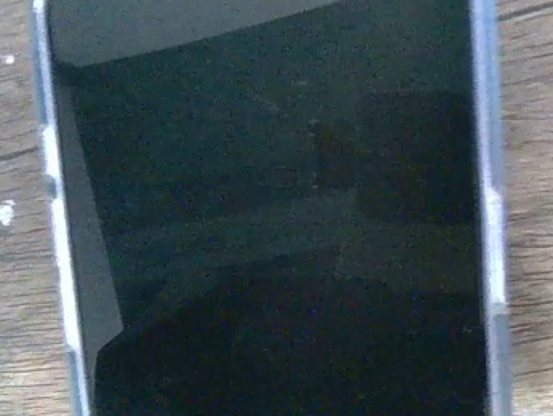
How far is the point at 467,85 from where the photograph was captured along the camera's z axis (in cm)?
9.6

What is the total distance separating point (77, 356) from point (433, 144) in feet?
0.232

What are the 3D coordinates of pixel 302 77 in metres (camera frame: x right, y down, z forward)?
(0.004, -0.021, 0.100)

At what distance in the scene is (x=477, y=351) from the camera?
9.9 centimetres

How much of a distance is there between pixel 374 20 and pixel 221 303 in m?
0.052

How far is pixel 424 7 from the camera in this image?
0.314 ft

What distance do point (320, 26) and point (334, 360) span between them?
5.4 cm

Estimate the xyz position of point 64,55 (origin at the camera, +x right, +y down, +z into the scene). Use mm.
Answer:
(-35, -25, 107)

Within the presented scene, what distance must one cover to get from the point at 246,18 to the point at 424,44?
28 mm

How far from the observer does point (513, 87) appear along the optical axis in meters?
0.105

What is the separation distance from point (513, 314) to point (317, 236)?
0.125 ft

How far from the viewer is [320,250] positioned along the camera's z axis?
10.2 cm

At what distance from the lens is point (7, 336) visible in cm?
12.5

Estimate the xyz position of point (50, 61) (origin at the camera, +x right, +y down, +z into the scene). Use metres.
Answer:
(-0.038, -0.024, 0.108)

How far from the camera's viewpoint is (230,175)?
10.4cm

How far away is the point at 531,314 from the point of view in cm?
10.6

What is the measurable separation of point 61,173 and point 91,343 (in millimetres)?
30

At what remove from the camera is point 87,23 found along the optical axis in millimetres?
106
